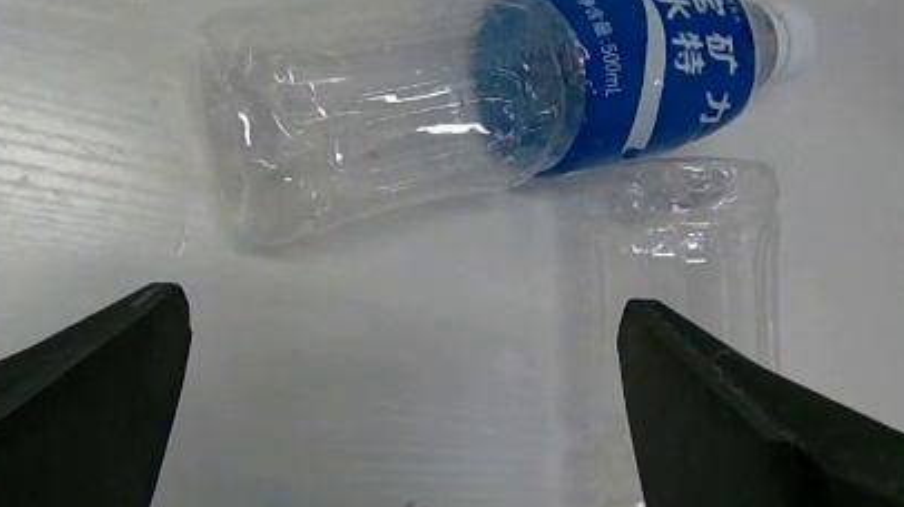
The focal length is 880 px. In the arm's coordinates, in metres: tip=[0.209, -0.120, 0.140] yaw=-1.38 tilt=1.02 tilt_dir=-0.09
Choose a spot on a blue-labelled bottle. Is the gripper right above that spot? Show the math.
Blue-labelled bottle: at (352, 107)
Where the gripper would land: (244, 297)
Gap right in the image ≈ 0.033 m
Gap up in the image ≈ 0.061 m
Image right, in the arm's axes = (cos(yaw), sin(yaw)) = (cos(-1.38), sin(-1.38)) = (0.190, -0.982)
Image up, in the arm's axes = (-sin(yaw), cos(yaw)) = (0.982, 0.190)
Move = gap right · image right + gap up · image up = 0.033 · (0.190, -0.982) + 0.061 · (0.982, 0.190) = (0.066, -0.021) m
Target = tip + move = (0.209, -0.120) + (0.066, -0.021) = (0.275, -0.141) m
Distance to move = √(0.066² + (-0.021)²) = 0.069 m
Lined up (within 0.02 m)? 0.069 ≥ 0.02, so no
